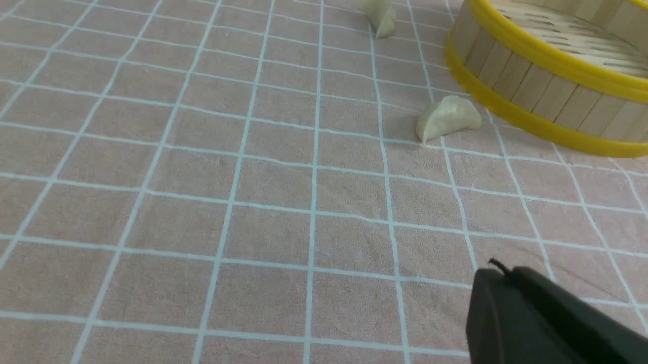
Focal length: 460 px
**Looking at this photo, what's the depth of the spot at pixel (155,77)? I need it in m. No need to be exact. Format: JSON**
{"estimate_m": 0.33}

**Camera-to-steamer @ (531,86) range? I need it in m. No need to be exact. Format: JSON**
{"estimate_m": 0.35}

**Are the camera and the spot at pixel (377,276) less than 0.11 m apart? Format: JSON**
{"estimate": false}

